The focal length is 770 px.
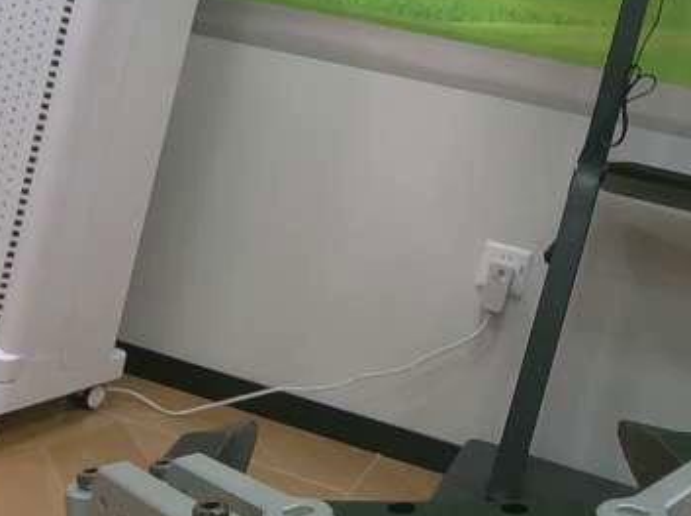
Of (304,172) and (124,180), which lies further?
(304,172)

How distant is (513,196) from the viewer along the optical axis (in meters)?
1.36

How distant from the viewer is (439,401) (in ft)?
4.59

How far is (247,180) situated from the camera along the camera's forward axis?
1.50 metres

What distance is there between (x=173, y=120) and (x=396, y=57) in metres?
0.46

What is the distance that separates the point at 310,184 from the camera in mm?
1464

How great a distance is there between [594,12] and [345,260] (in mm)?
632

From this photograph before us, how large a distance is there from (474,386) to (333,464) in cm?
28.8

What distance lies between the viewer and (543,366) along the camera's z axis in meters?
1.06

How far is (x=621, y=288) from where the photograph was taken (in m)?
1.31

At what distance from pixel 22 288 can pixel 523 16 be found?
0.94 metres

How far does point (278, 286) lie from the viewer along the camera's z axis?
1.48m

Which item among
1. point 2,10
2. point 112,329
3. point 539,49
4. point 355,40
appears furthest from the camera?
point 355,40

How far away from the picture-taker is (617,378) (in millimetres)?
1313

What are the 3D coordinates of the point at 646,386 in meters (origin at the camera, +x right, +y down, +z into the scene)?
(0.526, 0.224, 1.300)

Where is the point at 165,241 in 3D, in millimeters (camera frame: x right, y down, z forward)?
(-354, -33, 1546)

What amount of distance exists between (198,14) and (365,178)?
0.47 m

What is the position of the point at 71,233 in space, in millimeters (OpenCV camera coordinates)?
(-373, -34, 1077)

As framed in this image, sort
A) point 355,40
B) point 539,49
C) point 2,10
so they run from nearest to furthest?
point 2,10 → point 539,49 → point 355,40

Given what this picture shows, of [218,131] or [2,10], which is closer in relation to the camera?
[2,10]

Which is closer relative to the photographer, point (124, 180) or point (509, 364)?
point (124, 180)

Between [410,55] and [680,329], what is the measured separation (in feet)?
2.26

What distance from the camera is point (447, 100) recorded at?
1390 millimetres
